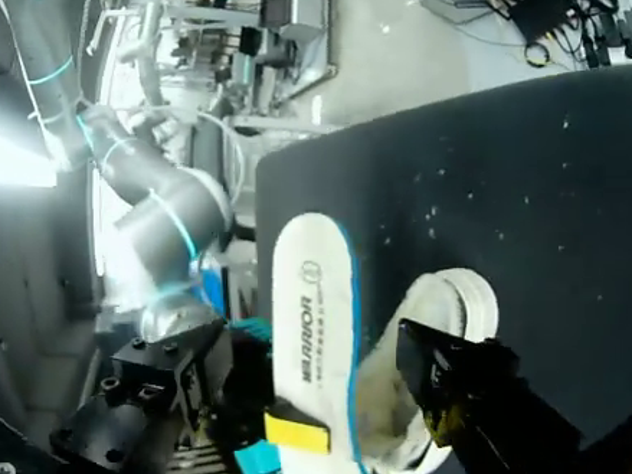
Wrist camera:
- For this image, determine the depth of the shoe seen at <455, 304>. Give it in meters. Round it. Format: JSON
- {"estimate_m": 0.20}
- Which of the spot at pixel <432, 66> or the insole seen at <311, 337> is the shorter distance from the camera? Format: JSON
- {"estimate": "insole seen at <311, 337>"}
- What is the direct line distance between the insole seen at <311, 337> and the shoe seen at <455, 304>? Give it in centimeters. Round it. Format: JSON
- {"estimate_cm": 11}
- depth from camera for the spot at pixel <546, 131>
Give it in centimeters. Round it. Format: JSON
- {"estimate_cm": 16}
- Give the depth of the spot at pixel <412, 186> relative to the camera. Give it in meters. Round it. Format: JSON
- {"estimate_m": 0.30}
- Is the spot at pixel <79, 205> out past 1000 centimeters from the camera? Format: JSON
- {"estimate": false}
